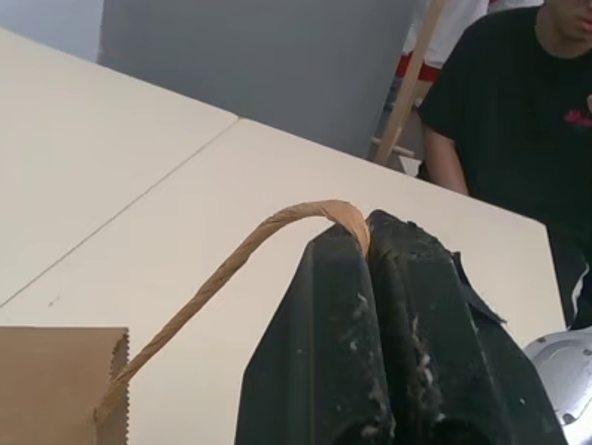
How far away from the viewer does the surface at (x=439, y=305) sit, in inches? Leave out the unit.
2.7
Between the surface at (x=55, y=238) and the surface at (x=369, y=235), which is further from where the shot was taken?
surface at (x=55, y=238)
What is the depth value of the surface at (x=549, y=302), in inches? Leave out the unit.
22.1
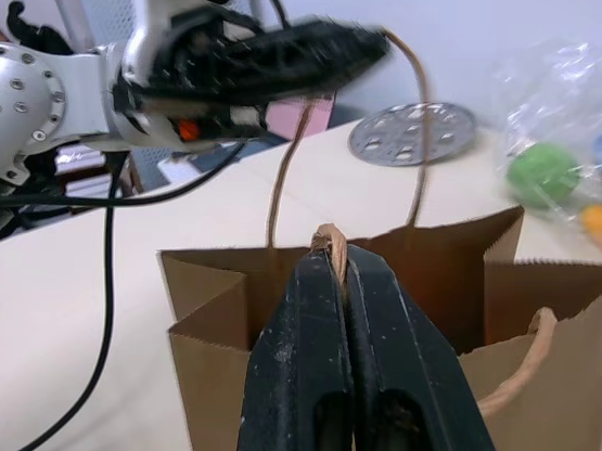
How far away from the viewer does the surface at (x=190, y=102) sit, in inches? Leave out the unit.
7.2
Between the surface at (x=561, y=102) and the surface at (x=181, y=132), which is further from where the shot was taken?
surface at (x=561, y=102)
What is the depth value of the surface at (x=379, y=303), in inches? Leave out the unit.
2.8
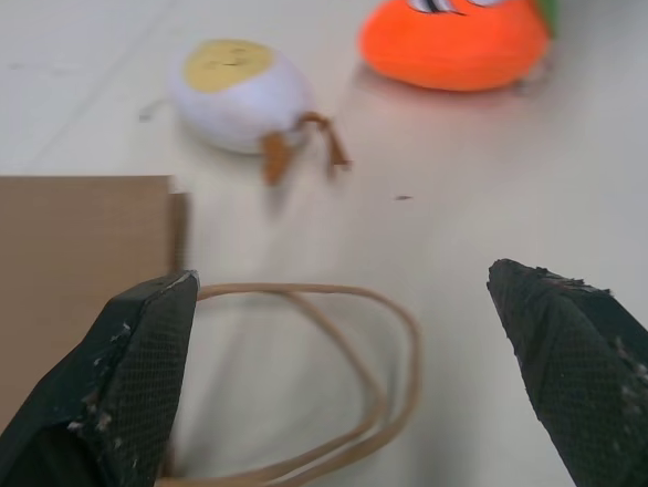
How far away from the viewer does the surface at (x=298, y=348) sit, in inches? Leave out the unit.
7.2
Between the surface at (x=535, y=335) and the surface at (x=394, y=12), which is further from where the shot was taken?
surface at (x=394, y=12)
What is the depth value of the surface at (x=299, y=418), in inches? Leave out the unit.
6.6
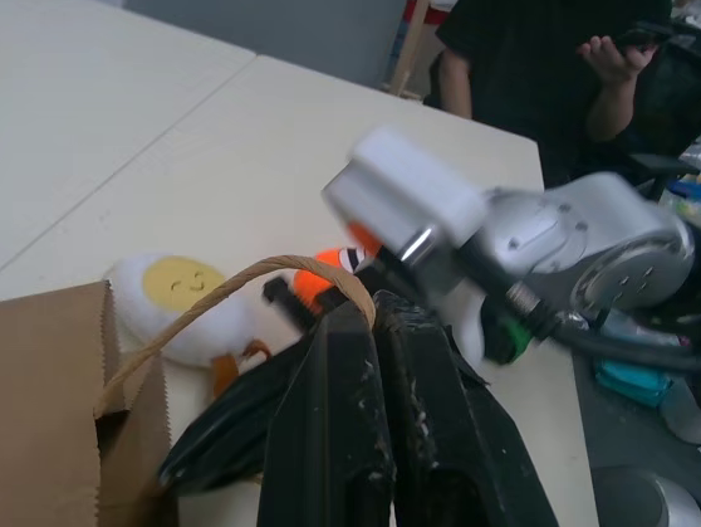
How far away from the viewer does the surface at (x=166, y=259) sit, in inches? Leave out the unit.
11.5
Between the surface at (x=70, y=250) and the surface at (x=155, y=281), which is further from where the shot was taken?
surface at (x=70, y=250)
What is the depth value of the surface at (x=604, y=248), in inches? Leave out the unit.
8.7
